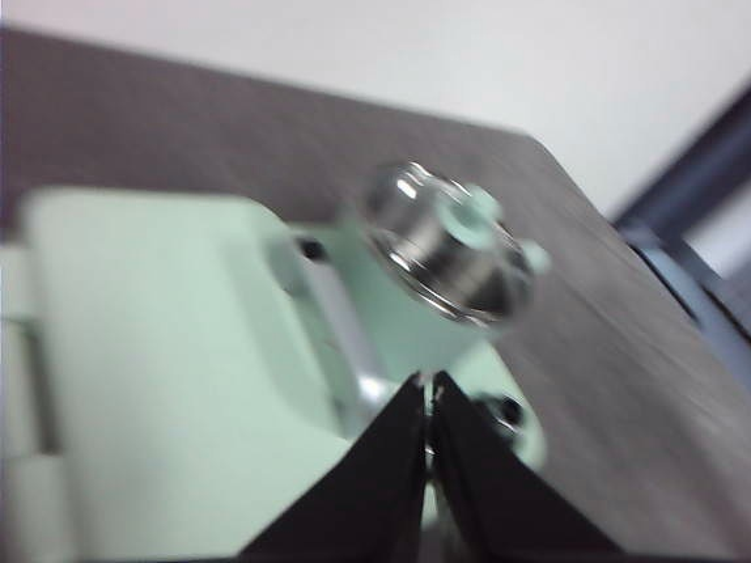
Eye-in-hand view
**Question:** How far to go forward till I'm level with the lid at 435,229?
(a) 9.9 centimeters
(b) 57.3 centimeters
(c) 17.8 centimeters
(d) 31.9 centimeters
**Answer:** (d) 31.9 centimeters

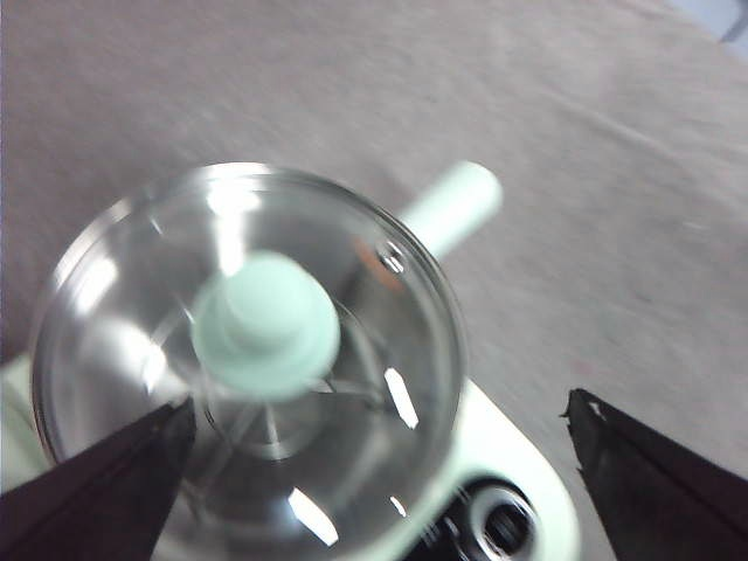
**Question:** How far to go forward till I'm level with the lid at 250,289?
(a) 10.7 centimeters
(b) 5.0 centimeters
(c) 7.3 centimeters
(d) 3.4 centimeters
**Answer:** (b) 5.0 centimeters

